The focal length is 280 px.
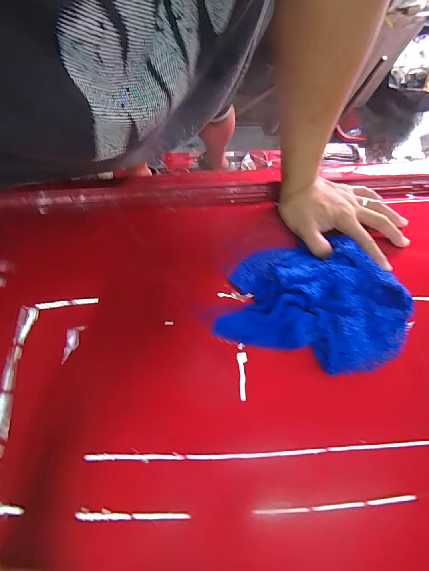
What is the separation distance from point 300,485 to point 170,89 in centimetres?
175.0

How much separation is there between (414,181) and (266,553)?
5.331ft

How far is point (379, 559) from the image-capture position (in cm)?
120.6

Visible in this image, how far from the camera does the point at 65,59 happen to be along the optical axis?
0.16m

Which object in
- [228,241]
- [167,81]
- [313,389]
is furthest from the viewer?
[313,389]

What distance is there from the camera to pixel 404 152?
2257 mm

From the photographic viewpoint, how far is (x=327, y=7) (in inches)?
9.24

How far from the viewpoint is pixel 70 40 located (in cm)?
14.9

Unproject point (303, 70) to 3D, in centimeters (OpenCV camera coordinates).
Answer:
(9.3, -22.4, 27.8)

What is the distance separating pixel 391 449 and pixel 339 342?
55.53 inches

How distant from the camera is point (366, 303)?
0.34 m

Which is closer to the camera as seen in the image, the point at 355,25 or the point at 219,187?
the point at 355,25

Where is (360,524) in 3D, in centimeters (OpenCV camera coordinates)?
(63.3, 102.5, 129.4)

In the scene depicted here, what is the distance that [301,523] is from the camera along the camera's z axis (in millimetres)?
1381

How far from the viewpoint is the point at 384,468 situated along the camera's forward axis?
1344mm

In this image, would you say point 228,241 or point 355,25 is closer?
point 355,25

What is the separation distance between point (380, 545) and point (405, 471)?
299 millimetres

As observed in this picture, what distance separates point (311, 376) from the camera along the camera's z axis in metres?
1.70

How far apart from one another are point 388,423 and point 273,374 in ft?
1.98

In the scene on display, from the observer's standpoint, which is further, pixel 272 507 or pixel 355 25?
pixel 272 507

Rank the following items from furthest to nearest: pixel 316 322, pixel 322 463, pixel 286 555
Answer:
pixel 322 463 → pixel 286 555 → pixel 316 322

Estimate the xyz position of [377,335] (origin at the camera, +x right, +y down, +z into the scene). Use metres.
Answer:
(0.193, 0.058, 0.337)

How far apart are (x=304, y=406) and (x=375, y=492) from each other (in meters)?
0.46
